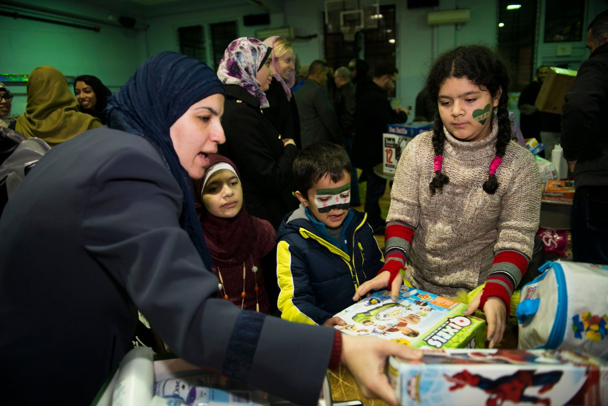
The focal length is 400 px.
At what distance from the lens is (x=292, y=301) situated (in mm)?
1349

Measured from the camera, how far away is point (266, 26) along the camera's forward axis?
891 cm

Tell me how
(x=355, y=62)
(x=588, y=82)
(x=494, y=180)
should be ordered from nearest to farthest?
(x=494, y=180)
(x=588, y=82)
(x=355, y=62)

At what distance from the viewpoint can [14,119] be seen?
3.34 meters

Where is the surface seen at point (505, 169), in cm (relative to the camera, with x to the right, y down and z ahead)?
(66, -11, 130)

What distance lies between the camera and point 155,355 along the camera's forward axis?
896 millimetres

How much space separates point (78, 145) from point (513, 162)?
4.09 ft

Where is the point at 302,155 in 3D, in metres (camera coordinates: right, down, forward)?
(0.00, -0.19, 1.63)

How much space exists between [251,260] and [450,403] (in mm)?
1154

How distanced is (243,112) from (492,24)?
740cm

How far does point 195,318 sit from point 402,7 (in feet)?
28.4

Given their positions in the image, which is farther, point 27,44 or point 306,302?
point 27,44

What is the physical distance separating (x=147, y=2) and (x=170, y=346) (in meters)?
10.5

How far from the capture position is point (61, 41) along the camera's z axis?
7.71m

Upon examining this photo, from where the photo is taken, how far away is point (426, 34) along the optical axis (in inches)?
312

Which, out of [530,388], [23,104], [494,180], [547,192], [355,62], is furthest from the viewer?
[23,104]

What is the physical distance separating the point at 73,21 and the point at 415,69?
6974 millimetres

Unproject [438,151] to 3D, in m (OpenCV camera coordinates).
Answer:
(0.47, -0.18, 1.40)

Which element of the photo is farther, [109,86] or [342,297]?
[109,86]

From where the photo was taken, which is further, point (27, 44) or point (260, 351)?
point (27, 44)

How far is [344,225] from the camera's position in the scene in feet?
5.04

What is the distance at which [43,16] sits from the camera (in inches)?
285

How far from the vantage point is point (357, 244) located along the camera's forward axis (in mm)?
1535
